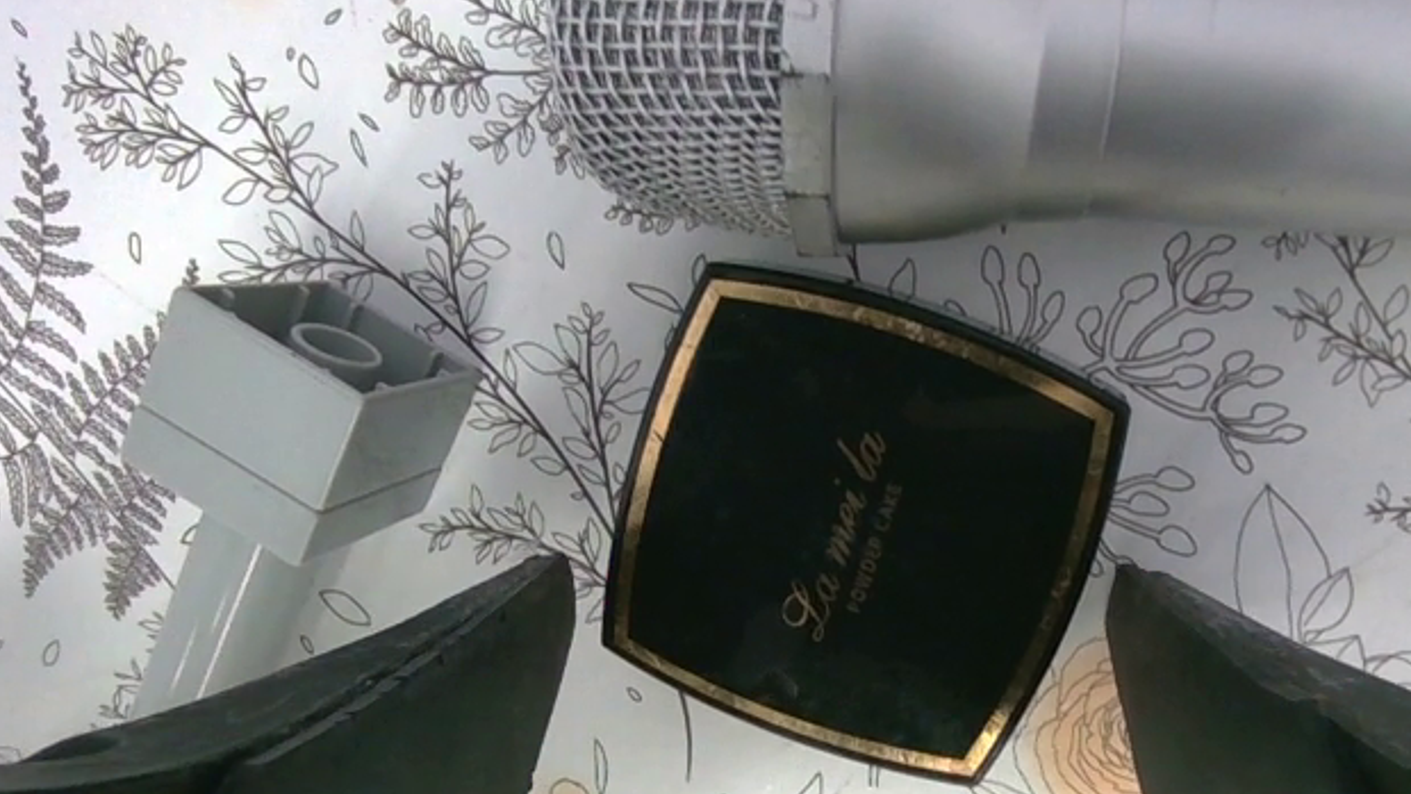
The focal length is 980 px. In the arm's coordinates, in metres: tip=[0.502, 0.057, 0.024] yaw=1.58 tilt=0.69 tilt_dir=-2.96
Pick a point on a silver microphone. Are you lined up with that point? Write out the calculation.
Silver microphone: at (852, 78)
Spot straight below the gripper: (832, 593)
Error right in the picture ≈ 0.008 m
Error up in the picture ≈ 0.067 m
Picture right, in the arm's axes = (cos(yaw), sin(yaw)) = (cos(1.58), sin(1.58)) = (-0.009, 1.000)
Picture up, in the arm's axes = (-sin(yaw), cos(yaw)) = (-1.000, -0.009)
Move = error right * picture right + error up * picture up = 0.008 * (-0.009, 1.000) + 0.067 * (-1.000, -0.009) = (-0.067, 0.007) m
New position = tip + move = (0.502, 0.057) + (-0.067, 0.007) = (0.435, 0.064) m
Distance to move = sqrt((-0.067)^2 + 0.007^2) = 0.067 m
Lined up (within 0.02 m)? 0.067 >= 0.02, so no
